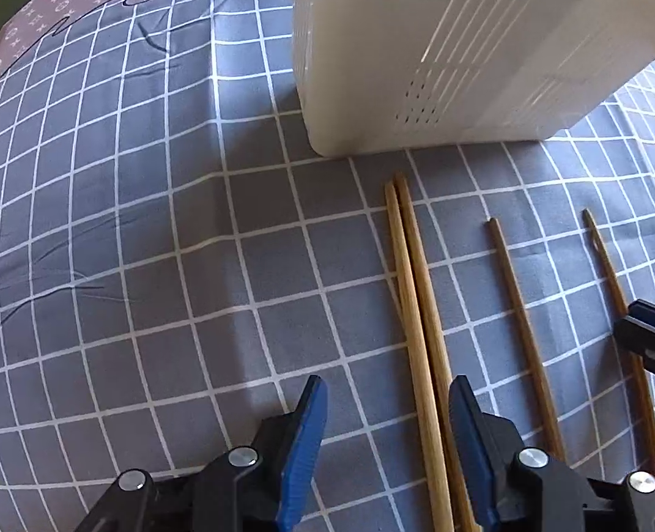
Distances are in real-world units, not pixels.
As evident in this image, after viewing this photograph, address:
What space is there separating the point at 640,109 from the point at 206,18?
308 millimetres

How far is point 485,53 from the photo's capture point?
0.316ft

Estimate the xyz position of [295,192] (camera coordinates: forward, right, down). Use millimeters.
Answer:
(152, -13, -30)

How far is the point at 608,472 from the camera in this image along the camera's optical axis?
129 mm

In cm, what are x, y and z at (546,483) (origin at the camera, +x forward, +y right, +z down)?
(5.7, 4.3, 4.4)

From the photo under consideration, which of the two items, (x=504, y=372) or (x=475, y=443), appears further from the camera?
(x=504, y=372)

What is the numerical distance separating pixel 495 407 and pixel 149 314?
145 mm

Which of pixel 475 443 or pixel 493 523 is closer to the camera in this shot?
pixel 493 523

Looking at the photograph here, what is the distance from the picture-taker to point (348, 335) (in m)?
0.139

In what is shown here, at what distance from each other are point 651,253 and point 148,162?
0.273 m

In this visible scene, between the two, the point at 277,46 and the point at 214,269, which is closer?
the point at 214,269

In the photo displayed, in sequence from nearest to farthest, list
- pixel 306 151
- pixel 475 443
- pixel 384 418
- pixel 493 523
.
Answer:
pixel 493 523 < pixel 475 443 < pixel 384 418 < pixel 306 151

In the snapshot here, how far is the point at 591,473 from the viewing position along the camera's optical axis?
0.423 feet

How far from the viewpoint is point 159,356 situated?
0.433ft

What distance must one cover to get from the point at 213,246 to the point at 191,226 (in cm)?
1.3

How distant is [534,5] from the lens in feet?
0.241

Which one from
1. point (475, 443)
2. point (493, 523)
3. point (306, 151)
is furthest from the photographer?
point (306, 151)

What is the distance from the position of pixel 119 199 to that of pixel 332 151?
0.095 m

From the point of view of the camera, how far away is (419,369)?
0.442 ft

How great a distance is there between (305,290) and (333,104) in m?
0.068

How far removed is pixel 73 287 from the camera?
136 millimetres

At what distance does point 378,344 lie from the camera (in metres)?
0.139

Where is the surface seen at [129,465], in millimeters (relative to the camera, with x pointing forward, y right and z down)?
(120, -83, 76)
